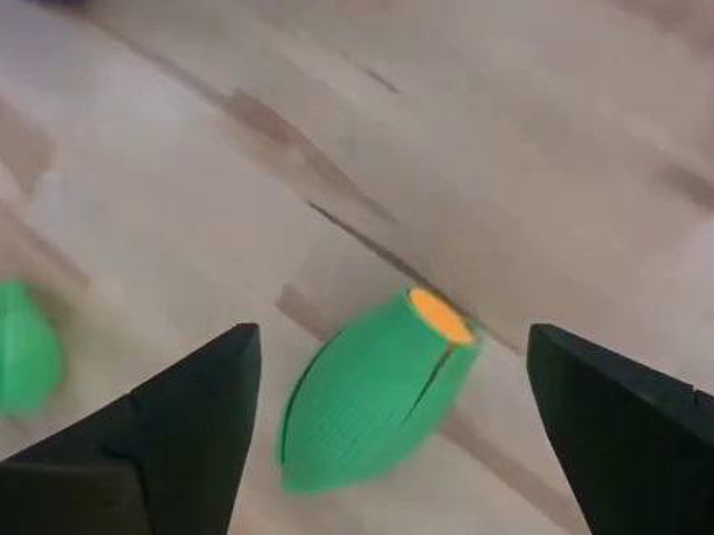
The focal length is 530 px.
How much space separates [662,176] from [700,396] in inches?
5.12

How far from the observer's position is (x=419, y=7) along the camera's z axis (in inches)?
7.74

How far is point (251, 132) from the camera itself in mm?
219

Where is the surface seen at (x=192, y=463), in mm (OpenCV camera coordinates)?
(-22, 26, 72)

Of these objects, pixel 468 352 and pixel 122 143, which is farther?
pixel 122 143

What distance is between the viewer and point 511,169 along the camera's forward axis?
19.3 centimetres

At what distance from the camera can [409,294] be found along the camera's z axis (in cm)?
17.7

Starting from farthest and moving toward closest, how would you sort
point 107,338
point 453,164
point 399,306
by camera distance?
1. point 107,338
2. point 453,164
3. point 399,306

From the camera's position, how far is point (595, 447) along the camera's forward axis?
84 mm

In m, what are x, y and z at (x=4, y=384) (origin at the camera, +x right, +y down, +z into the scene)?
(-0.145, 0.048, 0.220)

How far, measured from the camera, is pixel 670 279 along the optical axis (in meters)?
0.183

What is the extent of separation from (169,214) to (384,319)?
0.377 feet

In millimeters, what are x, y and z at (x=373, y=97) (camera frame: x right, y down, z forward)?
(6, -65, 204)

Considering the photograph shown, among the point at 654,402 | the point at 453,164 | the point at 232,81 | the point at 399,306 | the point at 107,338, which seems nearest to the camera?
the point at 654,402

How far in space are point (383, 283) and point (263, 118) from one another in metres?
0.082

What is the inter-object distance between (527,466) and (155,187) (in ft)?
0.623

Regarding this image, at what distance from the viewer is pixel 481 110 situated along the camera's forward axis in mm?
194

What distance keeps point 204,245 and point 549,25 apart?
0.159 m

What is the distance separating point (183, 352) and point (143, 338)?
0.067 feet

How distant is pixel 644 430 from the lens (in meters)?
0.072

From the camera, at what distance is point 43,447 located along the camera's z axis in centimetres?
6.2

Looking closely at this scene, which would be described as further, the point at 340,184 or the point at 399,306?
the point at 340,184

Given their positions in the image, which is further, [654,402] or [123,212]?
[123,212]
